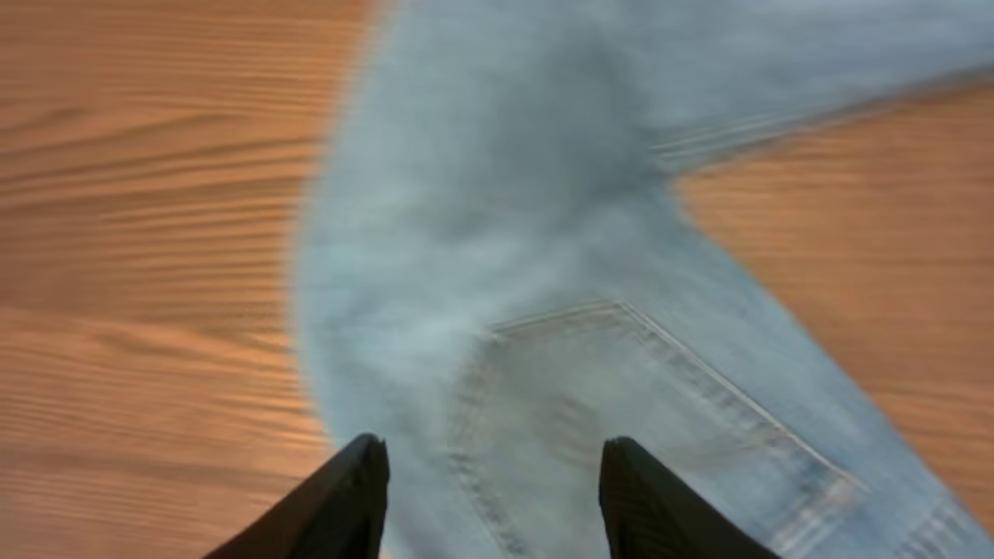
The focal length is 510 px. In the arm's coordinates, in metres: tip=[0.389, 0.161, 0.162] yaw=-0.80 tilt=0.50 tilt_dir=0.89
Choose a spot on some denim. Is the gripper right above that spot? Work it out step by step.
Denim: pixel (533, 323)
Where the gripper would land: (514, 367)
Offset right in the picture ≈ 0.010 m
Offset up in the picture ≈ 0.023 m
Picture right, in the arm's axes = (cos(yaw), sin(yaw)) = (cos(-0.80), sin(-0.80)) = (0.697, -0.717)
Picture up, in the arm's axes = (-sin(yaw), cos(yaw)) = (0.717, 0.697)
Move = offset right × picture right + offset up × picture up = 0.010 × (0.697, -0.717) + 0.023 × (0.717, 0.697) = (0.023, 0.009) m
Goal = tip + move = (0.389, 0.161) + (0.023, 0.009) = (0.412, 0.170) m
Length of the move = √(0.023² + 0.009²) = 0.025 m
Lined up (within 0.02 m)? 0.025 ≥ 0.02, so no
